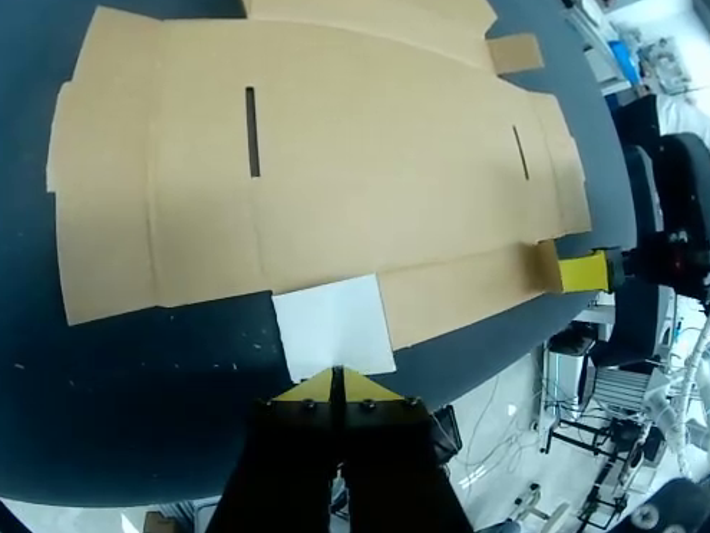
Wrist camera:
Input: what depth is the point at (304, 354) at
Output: 120 millimetres
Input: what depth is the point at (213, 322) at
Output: 108 millimetres
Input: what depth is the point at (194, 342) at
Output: 104 millimetres
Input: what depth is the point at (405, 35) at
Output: 154 millimetres
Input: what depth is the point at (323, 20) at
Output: 129 millimetres
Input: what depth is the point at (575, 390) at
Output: 1144 millimetres
